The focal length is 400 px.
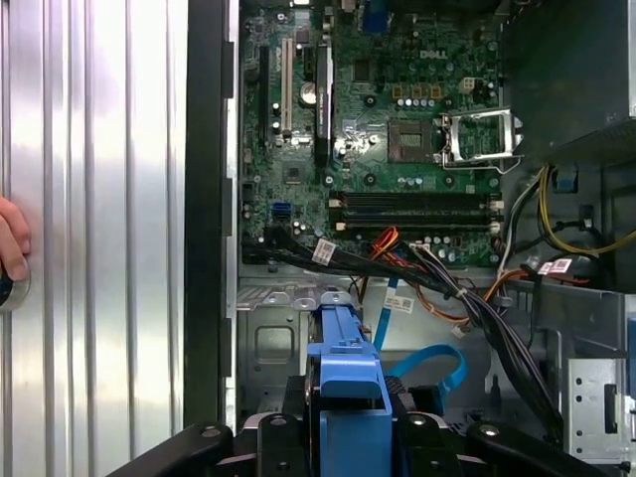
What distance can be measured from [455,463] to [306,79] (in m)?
0.35

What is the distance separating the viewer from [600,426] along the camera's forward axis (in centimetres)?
22.7

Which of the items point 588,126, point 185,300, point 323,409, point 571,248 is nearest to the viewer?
point 323,409

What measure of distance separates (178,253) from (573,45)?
0.37 meters

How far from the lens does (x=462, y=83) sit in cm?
37.0

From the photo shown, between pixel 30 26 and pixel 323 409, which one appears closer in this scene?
pixel 323 409

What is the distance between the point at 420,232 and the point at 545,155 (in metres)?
0.12

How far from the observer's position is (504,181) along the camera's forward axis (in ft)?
1.26

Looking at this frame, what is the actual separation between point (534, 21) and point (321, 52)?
0.626ft

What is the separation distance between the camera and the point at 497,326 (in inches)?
11.42

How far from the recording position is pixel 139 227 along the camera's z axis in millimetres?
383

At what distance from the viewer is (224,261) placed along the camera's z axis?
21.4cm

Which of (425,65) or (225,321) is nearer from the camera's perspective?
(225,321)

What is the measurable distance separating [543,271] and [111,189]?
390 mm

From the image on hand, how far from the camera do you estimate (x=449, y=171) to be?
0.37m

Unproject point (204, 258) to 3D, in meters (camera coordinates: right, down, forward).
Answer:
(-0.059, 0.008, 0.210)

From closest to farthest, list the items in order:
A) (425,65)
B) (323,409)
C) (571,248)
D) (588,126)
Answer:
(323,409)
(588,126)
(571,248)
(425,65)

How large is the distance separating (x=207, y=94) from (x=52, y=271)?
0.28 m

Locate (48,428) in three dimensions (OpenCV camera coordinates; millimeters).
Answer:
(-259, 180, 377)

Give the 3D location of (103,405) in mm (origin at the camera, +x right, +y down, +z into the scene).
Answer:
(-206, 159, 380)

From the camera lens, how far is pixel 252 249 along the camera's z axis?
34.2 cm

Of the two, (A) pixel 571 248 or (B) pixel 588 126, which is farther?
(A) pixel 571 248

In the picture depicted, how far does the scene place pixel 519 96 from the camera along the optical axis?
35.6 centimetres
